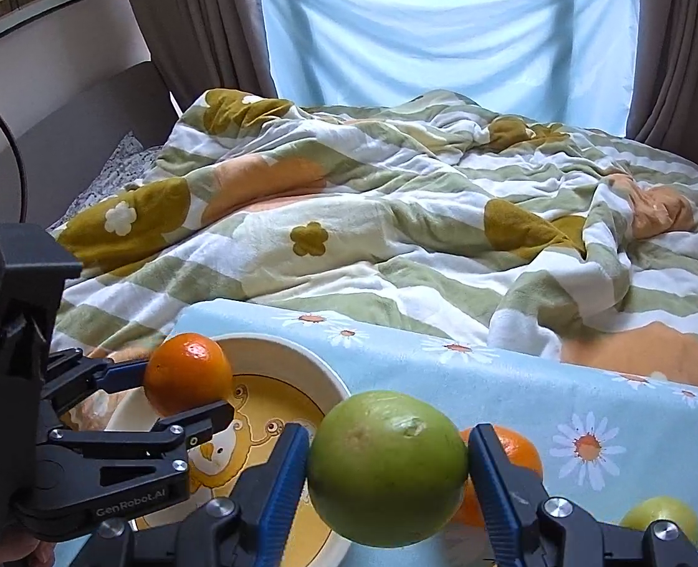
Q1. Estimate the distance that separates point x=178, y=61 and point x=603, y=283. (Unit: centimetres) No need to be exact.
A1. That's roughly 152 cm.

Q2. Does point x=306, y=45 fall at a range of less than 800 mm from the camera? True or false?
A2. false

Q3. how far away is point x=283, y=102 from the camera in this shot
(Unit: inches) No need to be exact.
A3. 35 in from the camera.

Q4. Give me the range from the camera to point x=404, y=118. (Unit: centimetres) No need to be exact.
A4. Its depth is about 101 cm.

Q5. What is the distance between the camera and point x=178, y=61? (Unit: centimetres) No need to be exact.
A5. Around 119 cm.

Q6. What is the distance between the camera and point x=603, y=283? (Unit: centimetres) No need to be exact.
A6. I'd estimate 43 cm.

